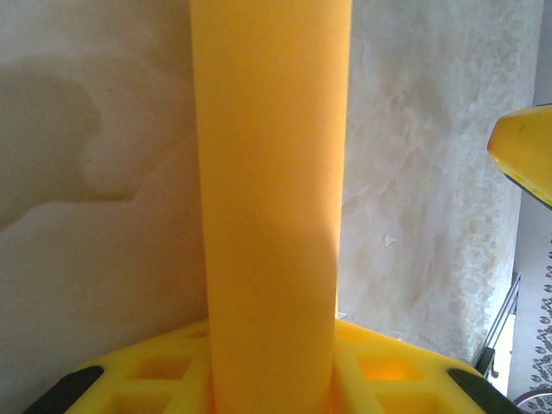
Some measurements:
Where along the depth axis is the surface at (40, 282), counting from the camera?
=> In this image, the depth of the surface at (40, 282) is roughly 6.4 cm.
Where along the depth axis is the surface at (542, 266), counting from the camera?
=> In this image, the depth of the surface at (542, 266) is roughly 55.4 cm.
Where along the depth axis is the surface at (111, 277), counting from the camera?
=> In this image, the depth of the surface at (111, 277) is roughly 7.3 cm.
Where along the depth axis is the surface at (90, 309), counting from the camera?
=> In this image, the depth of the surface at (90, 309) is roughly 7.1 cm.
